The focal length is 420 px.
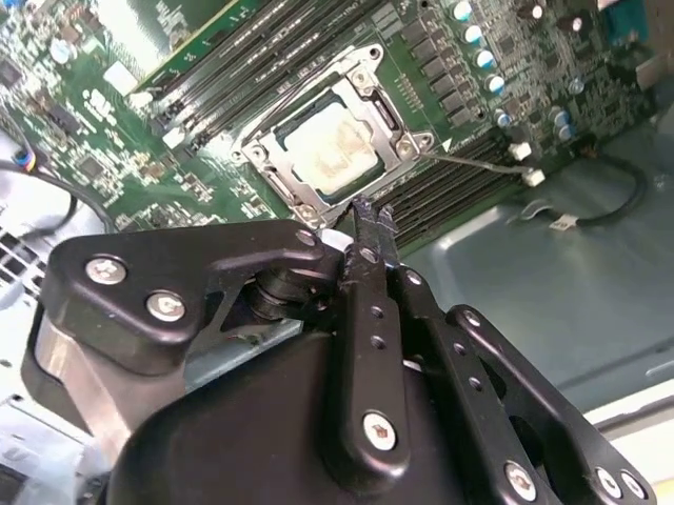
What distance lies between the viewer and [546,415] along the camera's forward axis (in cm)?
9.3

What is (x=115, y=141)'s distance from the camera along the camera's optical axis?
9.24 inches

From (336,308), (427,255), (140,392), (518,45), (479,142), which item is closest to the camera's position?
(140,392)

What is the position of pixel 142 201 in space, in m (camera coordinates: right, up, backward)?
(-0.118, 0.030, -0.255)

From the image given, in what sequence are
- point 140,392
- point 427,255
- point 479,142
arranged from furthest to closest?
point 427,255
point 479,142
point 140,392

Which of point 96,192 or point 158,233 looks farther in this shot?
point 96,192

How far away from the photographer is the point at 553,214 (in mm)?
233

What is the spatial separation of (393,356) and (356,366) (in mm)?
11

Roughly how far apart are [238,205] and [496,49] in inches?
6.62

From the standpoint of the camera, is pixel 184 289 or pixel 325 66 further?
pixel 325 66

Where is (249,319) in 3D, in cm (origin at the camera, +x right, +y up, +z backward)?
(-2.1, -1.7, -10.4)

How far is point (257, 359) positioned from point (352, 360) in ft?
0.06

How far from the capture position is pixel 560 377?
6.57 inches

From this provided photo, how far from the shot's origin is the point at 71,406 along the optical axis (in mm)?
75

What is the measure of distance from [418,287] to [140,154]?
0.628 feet

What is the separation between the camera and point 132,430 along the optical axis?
0.06 metres

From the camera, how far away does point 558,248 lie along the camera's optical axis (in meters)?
0.22

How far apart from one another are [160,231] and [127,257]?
0.040 feet

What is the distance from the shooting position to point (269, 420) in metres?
0.06

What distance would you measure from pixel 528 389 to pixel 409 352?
29 millimetres

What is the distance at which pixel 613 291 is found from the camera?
7.11 inches

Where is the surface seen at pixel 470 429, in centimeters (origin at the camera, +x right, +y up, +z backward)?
(2.3, -3.1, -7.1)
